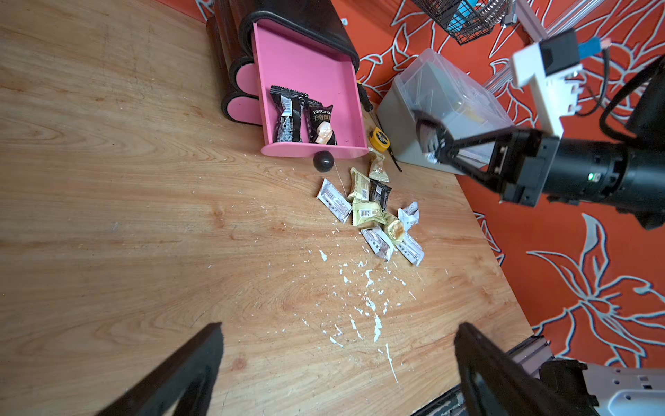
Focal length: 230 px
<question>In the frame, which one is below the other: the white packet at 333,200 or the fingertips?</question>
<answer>The fingertips.</answer>
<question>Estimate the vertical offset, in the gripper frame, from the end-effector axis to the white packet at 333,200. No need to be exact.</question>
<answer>Down: 11cm.</answer>
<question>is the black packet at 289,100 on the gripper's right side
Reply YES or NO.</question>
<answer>NO.</answer>
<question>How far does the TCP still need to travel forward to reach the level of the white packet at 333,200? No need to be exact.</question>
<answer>32cm.</answer>
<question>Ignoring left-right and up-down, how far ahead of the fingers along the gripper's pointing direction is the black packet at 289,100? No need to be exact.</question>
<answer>29cm.</answer>
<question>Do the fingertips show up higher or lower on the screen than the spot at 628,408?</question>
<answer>Higher.</answer>
